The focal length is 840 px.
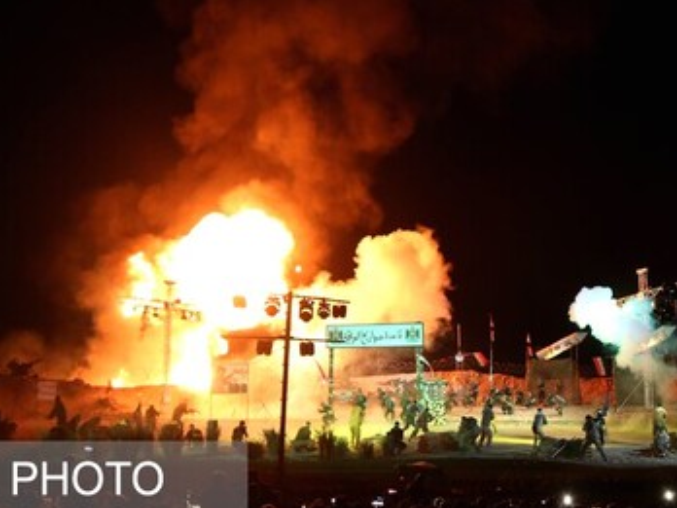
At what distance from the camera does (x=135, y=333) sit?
215ft

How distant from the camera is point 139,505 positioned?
18791 mm

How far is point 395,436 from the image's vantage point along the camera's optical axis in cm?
2999

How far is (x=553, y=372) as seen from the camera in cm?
4719

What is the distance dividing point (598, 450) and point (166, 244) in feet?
142

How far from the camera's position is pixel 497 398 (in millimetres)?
42271

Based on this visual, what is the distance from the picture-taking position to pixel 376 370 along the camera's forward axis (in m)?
54.0

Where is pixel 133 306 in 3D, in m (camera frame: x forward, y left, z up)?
(36.86, 8.58, -2.23)

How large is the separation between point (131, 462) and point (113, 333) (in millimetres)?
43585

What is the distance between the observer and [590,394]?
151ft

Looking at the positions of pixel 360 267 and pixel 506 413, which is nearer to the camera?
pixel 506 413

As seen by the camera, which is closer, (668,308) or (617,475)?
(668,308)

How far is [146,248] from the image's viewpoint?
66.1m

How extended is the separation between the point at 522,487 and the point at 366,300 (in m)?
35.0

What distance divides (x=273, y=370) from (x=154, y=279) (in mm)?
15717

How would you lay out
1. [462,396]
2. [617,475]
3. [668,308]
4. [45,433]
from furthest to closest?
1. [462,396]
2. [45,433]
3. [617,475]
4. [668,308]

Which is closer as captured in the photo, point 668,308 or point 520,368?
point 668,308

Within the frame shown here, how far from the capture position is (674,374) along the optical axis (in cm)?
4561

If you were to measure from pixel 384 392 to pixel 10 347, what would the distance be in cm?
4240

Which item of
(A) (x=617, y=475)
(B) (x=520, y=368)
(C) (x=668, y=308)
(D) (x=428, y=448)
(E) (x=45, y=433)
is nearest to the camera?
(C) (x=668, y=308)

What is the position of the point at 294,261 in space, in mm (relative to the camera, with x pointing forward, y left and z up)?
(61832, 3093, -579)

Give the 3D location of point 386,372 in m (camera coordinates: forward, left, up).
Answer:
(53.71, -3.06, -7.57)

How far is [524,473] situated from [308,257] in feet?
132
